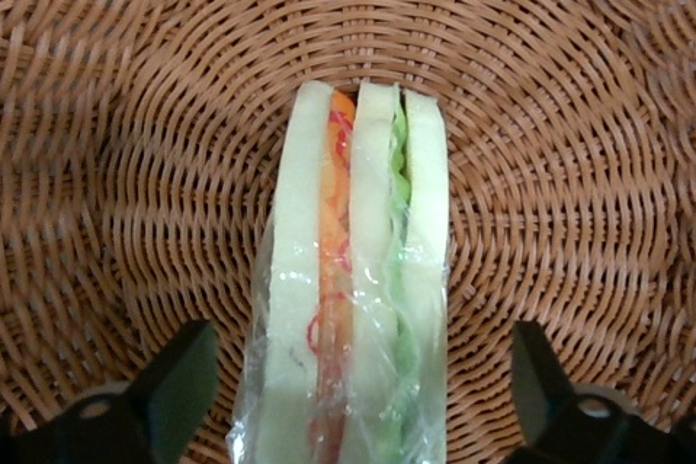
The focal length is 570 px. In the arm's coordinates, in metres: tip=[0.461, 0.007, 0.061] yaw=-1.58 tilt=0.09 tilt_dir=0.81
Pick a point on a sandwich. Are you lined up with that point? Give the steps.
Sandwich: pixel (355, 294)
Going straight down, the gripper lands at: (367, 336)
Offset right in the image ≈ -0.001 m
Offset up in the image ≈ 0.019 m
Image right, in the arm's axes = (cos(yaw), sin(yaw)) = (cos(-1.58), sin(-1.58)) = (-0.009, -1.000)
Image up, in the arm's axes = (-sin(yaw), cos(yaw)) = (1.000, -0.009)
Move = offset right * image right + offset up * image up = -0.001 * (-0.009, -1.000) + 0.019 * (1.000, -0.009) = (0.019, 0.001) m
Goal = tip + move = (0.461, 0.007) + (0.019, 0.001) = (0.480, 0.008) m
Length of the move = sqrt(0.019^2 + 0.001^2) = 0.019 m
Lined up (within 0.02 m)? 0.019 < 0.02, so yes
